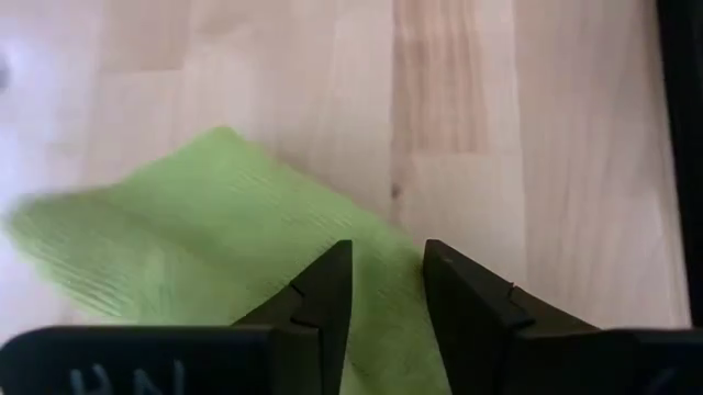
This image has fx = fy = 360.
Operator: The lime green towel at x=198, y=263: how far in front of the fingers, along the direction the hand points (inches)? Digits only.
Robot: 0.7
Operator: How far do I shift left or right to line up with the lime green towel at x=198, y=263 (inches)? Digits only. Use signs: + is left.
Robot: 2.7
